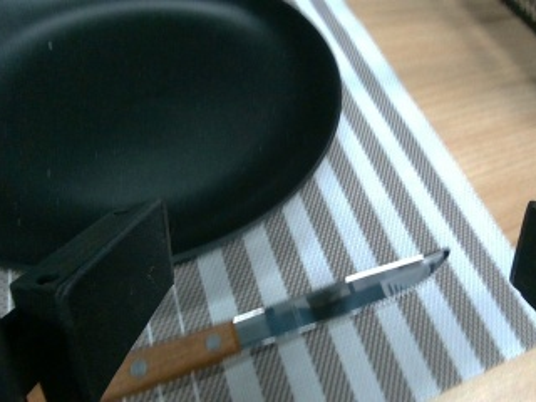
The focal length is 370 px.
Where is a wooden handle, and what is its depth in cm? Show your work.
Position in the image: (153, 364)
Edge pixels: (162, 344), (173, 379)
Size in pixels = sqrt((173 - 162)**2 + (379 - 344)**2) = 37 px
Actual size ~ 1.3 cm
Depth = focal length * actual size / size in pixels = 370 * 1.3 / 37 = 13.0 cm
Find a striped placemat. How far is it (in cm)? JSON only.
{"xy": [387, 205], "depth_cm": 19.1}
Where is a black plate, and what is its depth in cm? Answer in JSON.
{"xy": [134, 101], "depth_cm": 20.2}
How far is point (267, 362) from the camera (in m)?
0.147
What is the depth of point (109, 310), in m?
0.065
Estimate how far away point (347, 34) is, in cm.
26.1
